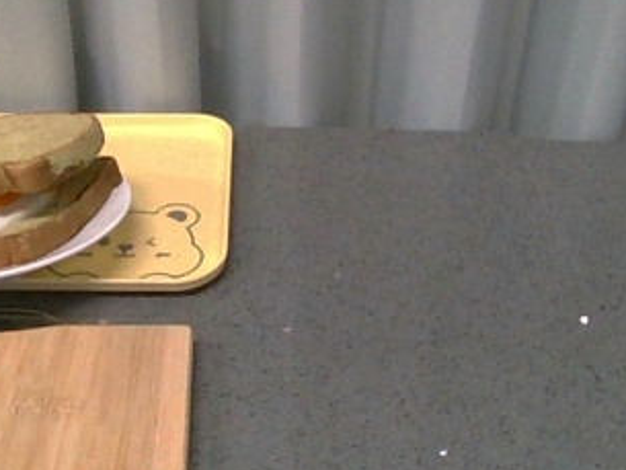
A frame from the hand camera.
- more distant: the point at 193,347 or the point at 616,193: point at 616,193
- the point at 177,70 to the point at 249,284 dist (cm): 25
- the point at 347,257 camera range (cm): 56
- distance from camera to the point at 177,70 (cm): 69
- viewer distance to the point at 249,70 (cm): 71
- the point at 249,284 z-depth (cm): 54
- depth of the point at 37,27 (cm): 66
